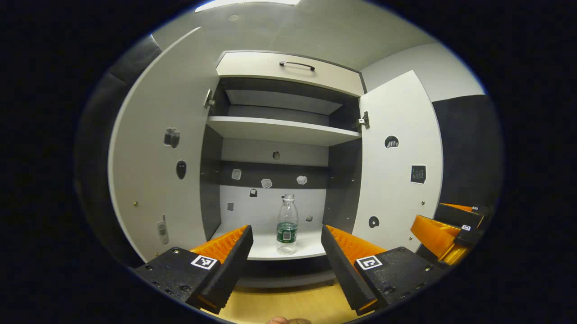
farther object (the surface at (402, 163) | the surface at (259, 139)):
The surface at (259, 139).
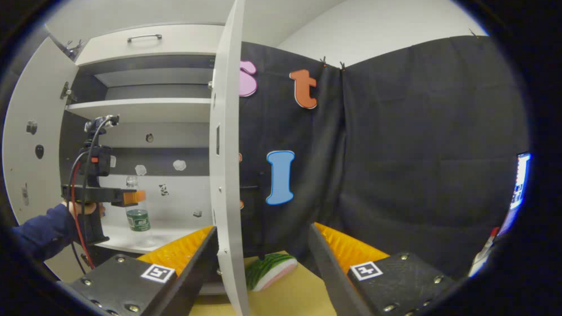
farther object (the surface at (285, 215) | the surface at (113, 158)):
The surface at (285, 215).
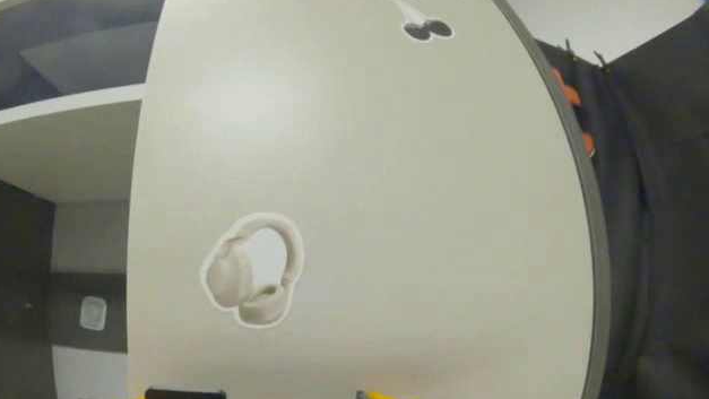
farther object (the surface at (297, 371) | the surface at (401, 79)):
The surface at (401, 79).
